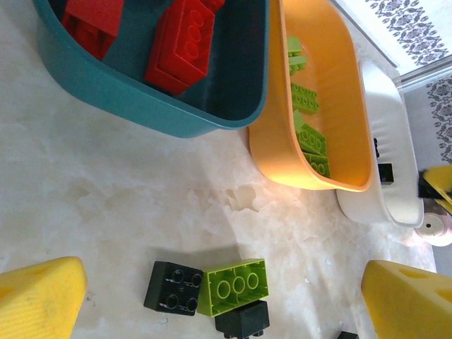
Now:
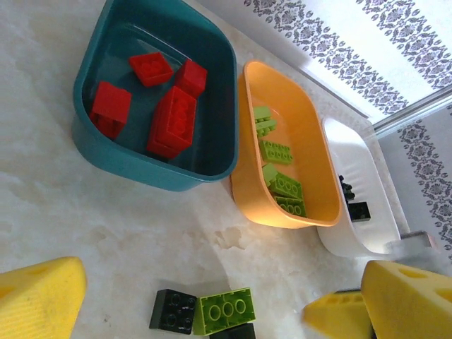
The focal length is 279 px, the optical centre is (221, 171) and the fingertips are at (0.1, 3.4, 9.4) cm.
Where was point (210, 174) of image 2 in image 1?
[230, 118]
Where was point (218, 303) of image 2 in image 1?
[227, 278]
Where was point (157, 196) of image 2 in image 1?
[157, 142]
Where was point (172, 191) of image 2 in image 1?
[177, 136]
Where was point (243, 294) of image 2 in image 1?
[256, 267]
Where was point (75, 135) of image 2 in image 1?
[42, 49]
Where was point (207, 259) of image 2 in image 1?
[216, 223]
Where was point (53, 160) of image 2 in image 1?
[11, 83]
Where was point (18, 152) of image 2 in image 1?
out of view
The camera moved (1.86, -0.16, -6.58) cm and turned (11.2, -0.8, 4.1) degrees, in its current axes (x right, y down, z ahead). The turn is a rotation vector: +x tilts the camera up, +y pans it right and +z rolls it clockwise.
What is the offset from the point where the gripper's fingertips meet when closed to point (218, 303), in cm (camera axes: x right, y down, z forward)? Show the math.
Same point in image 1: (227, 278)
Lens distortion: small
With the camera's turn undone = (227, 278) rotated by (-11.2, 0.8, -4.1) degrees = (242, 346)
Disparity in y = 346 - 303 = 43 px
Pixels from centre = 346 - 171 = 175 px
Depth = (focal length × move down - pixels from centre × move ahead) / disparity = (279 × (-0.16) - 175 × (-6.58)) / 43 = (-44.64 - (-1151.5)) / 43 = 1106.86 / 43 = 25.7 cm
Right of the camera = (x - centre x) × depth / focal length = (218 - 221) × 25.7 / 279 = -0.3 cm
Down from the camera = (y - centre y) × depth / focal length = (303 - 171) × 25.7 / 279 = 12.2 cm
Offset = (right, down, depth) - fingertips = (-0.3, 12.2, 25.7) - (0.1, 3.4, 9.4) = (-0.4, 8.8, 16.3) cm
Between the fingers? no
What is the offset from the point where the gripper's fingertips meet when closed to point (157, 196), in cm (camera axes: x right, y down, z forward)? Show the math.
Same point in image 1: (157, 142)
Lens distortion: small
With the camera's turn undone = (157, 142) rotated by (-11.2, 0.8, -4.1) degrees = (161, 201)
Disparity in y = 201 - 196 = 5 px, too small to triangulate
Depth ≈ 29.3 cm
Right of the camera = (x - centre x) × depth / focal length = (157 - 221) × 29.3 / 279 = -6.7 cm
Down from the camera = (y - centre y) × depth / focal length = (196 - 171) × 29.3 / 279 = 2.6 cm
Offset = (right, down, depth) - fingertips = (-6.7, 2.6, 29.3) - (0.1, 3.4, 9.4) = (-6.8, -0.8, 19.9) cm
Between the fingers? no
